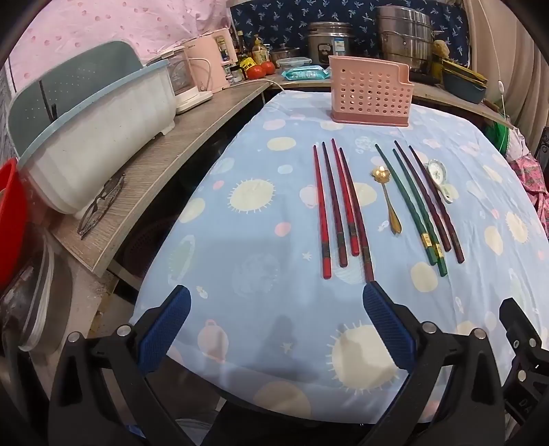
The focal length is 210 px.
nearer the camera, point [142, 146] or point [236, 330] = point [236, 330]
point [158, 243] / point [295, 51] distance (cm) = 116.8
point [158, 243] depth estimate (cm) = 56.2
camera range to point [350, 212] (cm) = 24.1
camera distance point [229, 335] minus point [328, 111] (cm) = -27.4
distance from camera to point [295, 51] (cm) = 89.0
